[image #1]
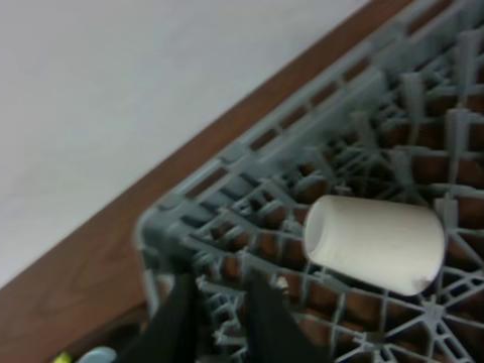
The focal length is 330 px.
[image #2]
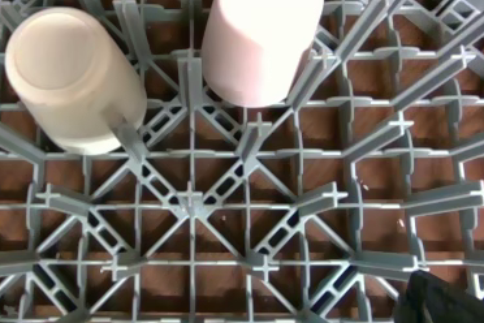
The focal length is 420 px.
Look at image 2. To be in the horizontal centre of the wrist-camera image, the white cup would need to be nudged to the right.
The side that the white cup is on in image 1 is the right.
